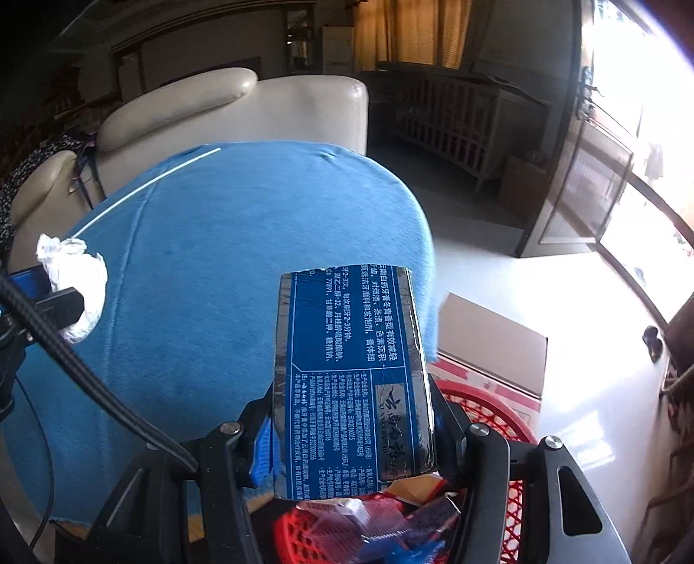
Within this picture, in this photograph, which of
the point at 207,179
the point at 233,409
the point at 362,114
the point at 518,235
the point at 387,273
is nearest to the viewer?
the point at 387,273

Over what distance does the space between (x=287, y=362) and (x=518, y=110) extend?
1.967 m

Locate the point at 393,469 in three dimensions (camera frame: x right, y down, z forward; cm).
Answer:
(1.4, 5.3, 7.5)

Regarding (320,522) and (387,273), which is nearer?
(387,273)

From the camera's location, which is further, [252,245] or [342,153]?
[342,153]

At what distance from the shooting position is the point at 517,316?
0.982m

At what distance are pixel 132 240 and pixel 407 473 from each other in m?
0.457

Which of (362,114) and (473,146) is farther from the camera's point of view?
(473,146)

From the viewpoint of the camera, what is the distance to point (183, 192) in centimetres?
39.7

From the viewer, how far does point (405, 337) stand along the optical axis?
0.098 meters

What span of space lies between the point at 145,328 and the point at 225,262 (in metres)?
0.111

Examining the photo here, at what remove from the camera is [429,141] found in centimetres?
178.0

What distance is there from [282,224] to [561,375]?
1.111m

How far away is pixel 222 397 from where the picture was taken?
0.166 meters

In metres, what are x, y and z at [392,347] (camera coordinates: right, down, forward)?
(0.015, 0.015, 0.096)

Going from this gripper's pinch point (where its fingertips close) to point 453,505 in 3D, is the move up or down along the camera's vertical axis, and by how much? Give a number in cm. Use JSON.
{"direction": "down", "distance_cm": 13.4}

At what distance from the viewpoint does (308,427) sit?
8.2cm

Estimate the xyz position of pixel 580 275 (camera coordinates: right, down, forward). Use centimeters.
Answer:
(139.8, -18.9, 117.6)

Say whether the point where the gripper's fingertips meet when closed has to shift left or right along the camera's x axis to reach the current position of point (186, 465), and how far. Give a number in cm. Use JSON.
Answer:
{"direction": "left", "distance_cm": 5.1}

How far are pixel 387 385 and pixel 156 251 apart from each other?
34.5 cm

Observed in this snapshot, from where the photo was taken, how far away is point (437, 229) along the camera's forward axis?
1.355 meters

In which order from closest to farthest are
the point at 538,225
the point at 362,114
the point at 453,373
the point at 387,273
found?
the point at 387,273
the point at 453,373
the point at 362,114
the point at 538,225

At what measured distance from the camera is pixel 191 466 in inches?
2.30

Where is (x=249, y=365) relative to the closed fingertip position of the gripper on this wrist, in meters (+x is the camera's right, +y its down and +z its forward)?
(-0.077, 0.007, 0.055)

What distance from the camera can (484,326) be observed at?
0.416 m

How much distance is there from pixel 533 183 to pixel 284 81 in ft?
4.997

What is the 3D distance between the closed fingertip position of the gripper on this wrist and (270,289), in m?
0.139
